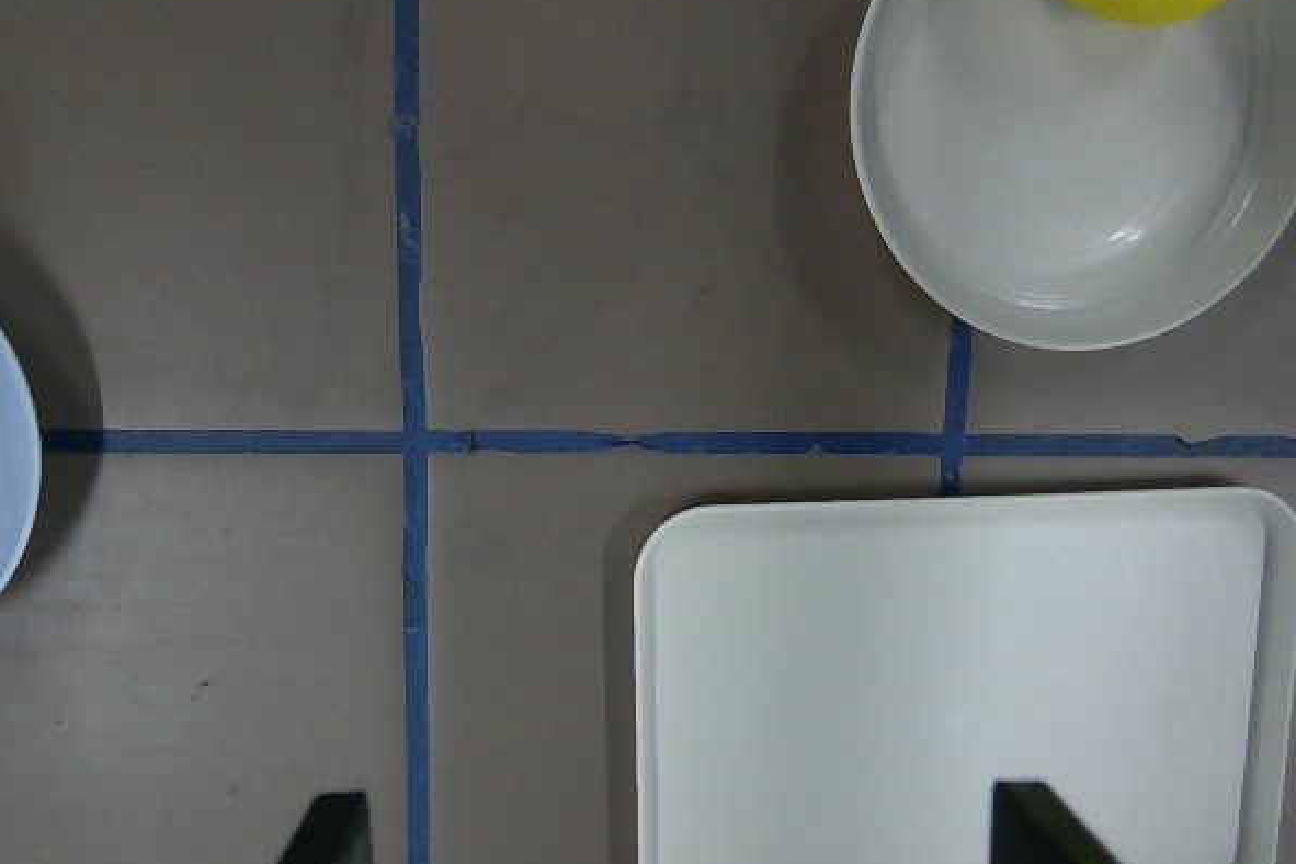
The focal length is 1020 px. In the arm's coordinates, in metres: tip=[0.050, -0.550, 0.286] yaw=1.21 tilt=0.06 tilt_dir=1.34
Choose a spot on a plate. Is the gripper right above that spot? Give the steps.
Plate: pixel (1080, 176)
Spot straight below the gripper: (590, 504)
Error right in the picture ≈ 0.211 m
Error up in the picture ≈ 0.137 m
Picture right, in the arm's axes = (cos(yaw), sin(yaw)) = (cos(1.21), sin(1.21)) = (0.353, 0.936)
Picture up, in the arm's axes = (-sin(yaw), cos(yaw)) = (-0.936, 0.353)
Move = error right × picture right + error up × picture up = 0.211 × (0.353, 0.936) + 0.137 × (-0.936, 0.353) = (-0.054, 0.246) m
Target = tip + move = (0.050, -0.550) + (-0.054, 0.246) = (-0.004, -0.304) m
Length of the move = √((-0.054)² + 0.246²) = 0.252 m
Lined up (within 0.02 m)? 0.252 ≥ 0.02, so no
